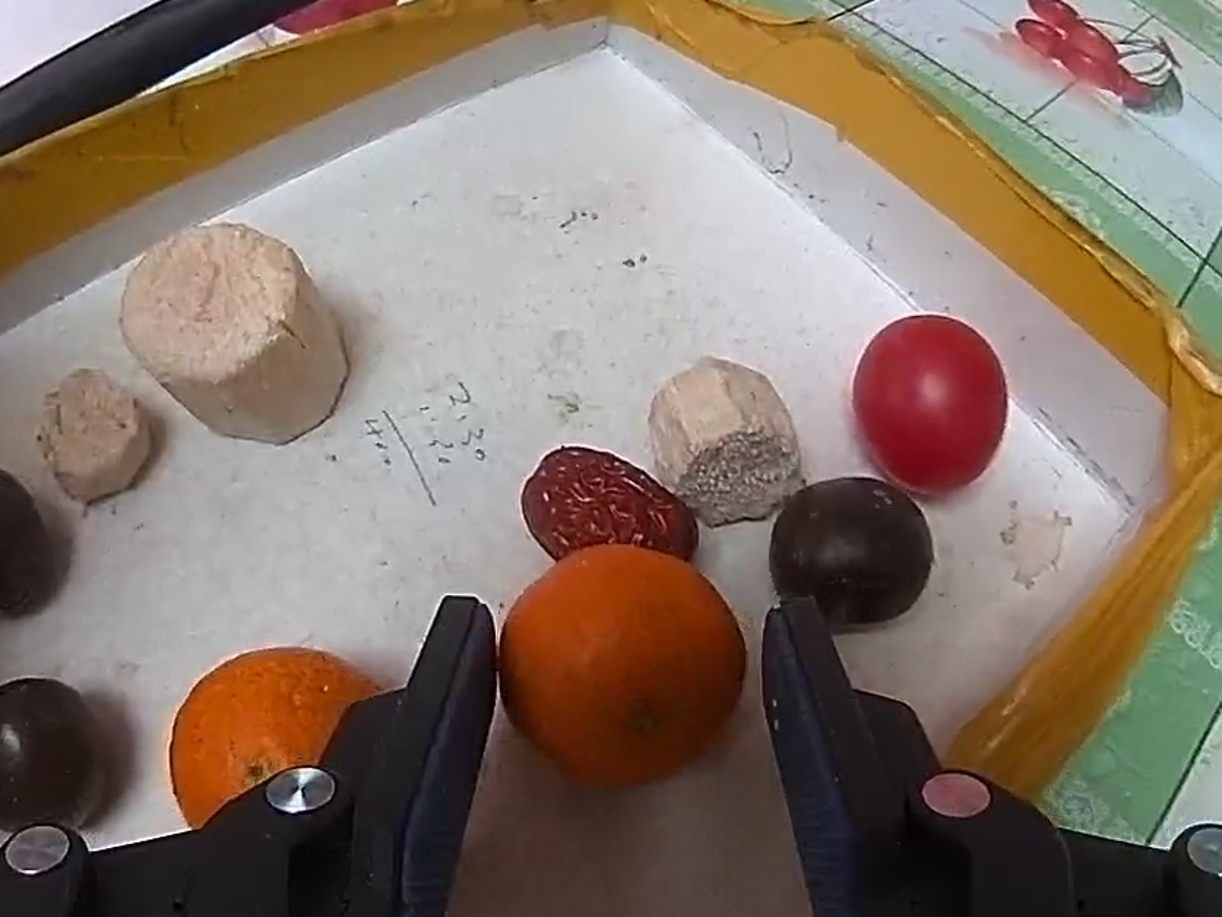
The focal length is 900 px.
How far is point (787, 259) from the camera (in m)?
0.196
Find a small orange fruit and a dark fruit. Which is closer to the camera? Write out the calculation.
Small orange fruit: pixel (259, 717), depth ≈ 10.5 cm
Dark fruit: pixel (851, 546), depth ≈ 13.8 cm
Depths: 10.5 < 13.8
Closer: small orange fruit
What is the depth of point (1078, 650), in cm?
11.3
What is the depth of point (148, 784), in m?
0.122
